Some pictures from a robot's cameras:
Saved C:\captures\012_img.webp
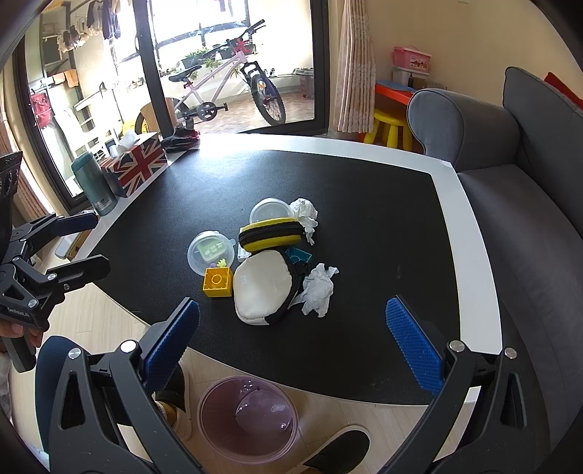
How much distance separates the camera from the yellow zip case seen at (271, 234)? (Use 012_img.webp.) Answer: ~24.0 centimeters
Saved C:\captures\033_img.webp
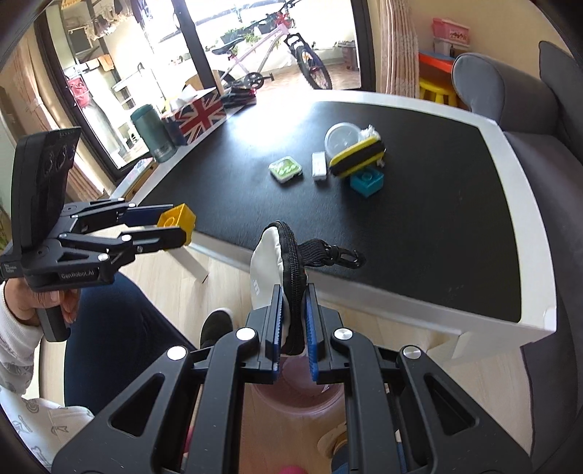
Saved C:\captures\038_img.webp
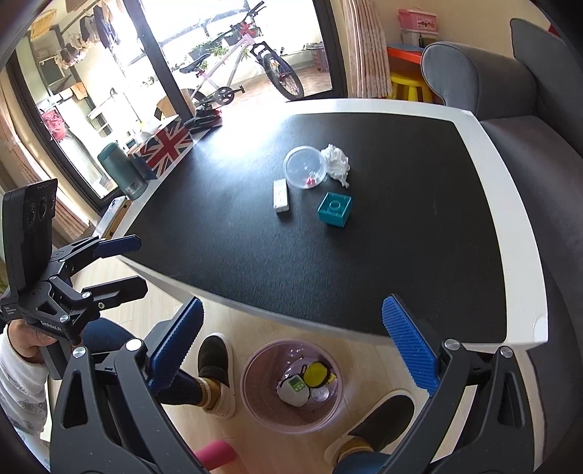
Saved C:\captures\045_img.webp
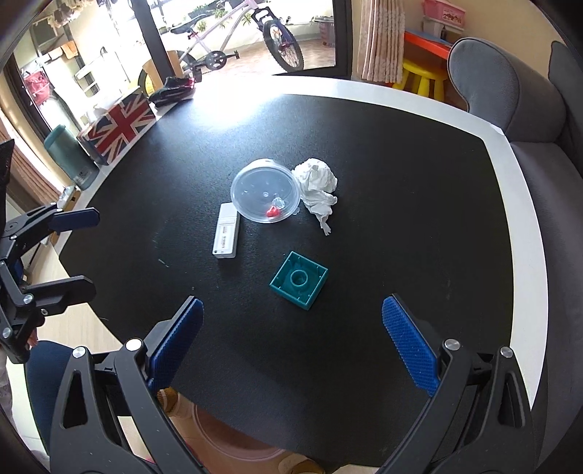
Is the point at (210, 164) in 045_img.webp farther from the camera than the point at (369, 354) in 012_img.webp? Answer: yes
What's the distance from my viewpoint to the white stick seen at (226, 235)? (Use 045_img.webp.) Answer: ~19.9 centimeters
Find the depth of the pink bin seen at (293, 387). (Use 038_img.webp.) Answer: ~50.5 centimeters
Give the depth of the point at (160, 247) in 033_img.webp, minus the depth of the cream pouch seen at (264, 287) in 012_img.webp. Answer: -8.7 centimeters
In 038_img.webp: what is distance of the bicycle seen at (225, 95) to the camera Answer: ~138.0 centimeters
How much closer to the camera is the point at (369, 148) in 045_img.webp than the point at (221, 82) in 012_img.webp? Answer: 108.9 centimeters
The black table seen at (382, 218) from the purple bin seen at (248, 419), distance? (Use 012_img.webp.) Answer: ~60.2 centimeters
